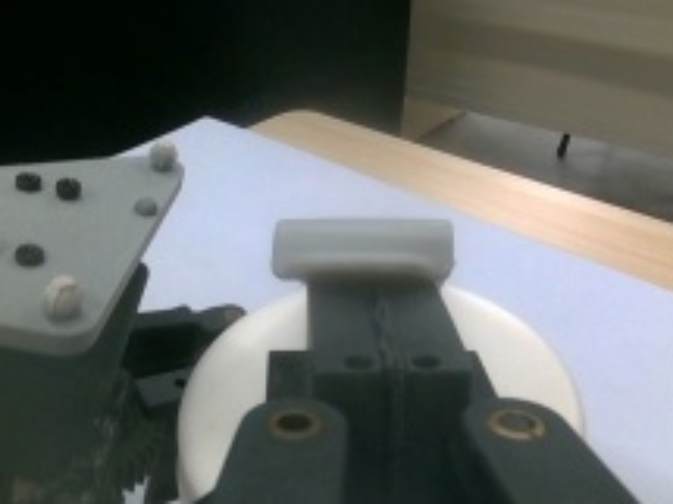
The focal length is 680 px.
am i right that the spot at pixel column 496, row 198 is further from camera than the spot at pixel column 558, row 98 nope
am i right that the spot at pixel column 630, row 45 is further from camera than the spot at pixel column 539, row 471 yep
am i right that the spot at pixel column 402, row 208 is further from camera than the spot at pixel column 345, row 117 nope
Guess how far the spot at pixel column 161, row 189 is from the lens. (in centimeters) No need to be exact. The spot at pixel column 161, row 189 lies at roughly 13cm from the camera.
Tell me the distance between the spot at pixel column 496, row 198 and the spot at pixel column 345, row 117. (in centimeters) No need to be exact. The spot at pixel column 496, row 198 and the spot at pixel column 345, row 117 sit about 85cm from each other.
